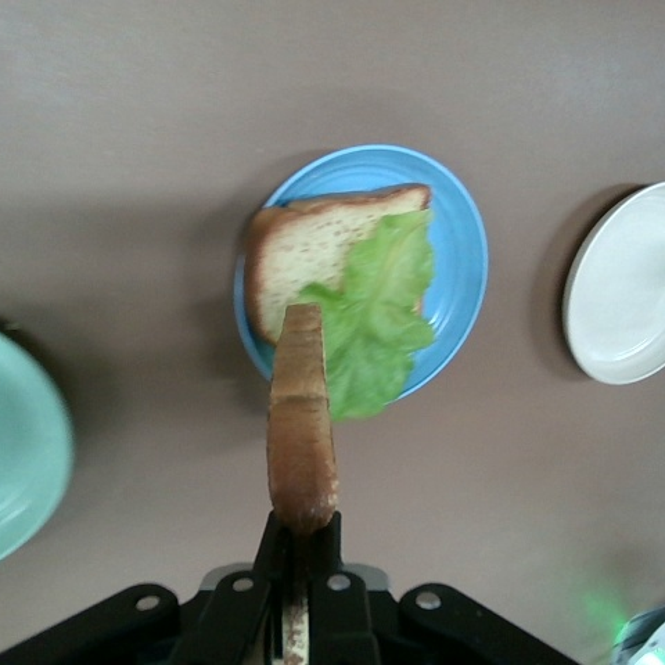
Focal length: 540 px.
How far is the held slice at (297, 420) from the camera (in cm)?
14.8
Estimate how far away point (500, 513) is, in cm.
57.7
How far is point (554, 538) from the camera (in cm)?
63.1
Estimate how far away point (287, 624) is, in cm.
13.8
